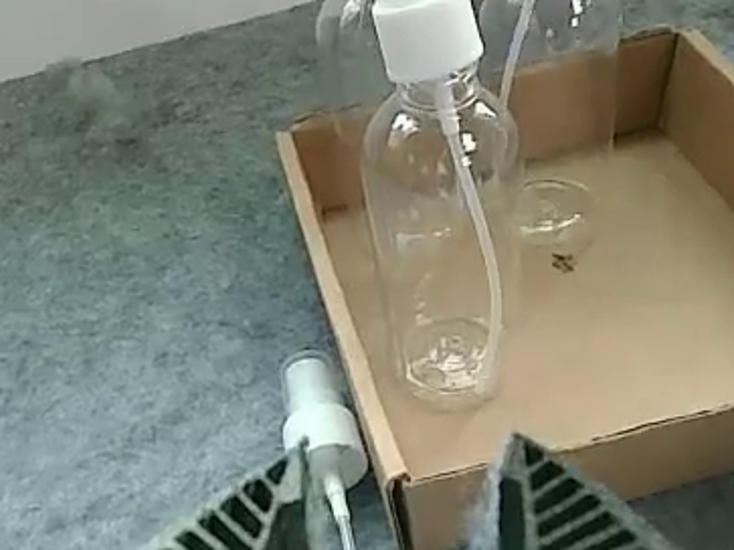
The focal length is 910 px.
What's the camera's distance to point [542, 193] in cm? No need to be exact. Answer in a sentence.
I'd say 33 centimeters.

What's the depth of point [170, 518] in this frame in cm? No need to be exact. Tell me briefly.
Looks like 26 centimeters.

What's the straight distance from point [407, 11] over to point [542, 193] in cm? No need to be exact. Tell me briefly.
Close to 15 centimeters.

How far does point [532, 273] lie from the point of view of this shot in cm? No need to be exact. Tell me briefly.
31 centimeters or so.

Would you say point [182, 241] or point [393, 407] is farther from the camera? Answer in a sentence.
Point [182, 241] is farther.

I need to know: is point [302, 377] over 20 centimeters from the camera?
Yes.

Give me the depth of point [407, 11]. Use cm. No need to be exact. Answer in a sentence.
The camera is 20 centimeters from point [407, 11].

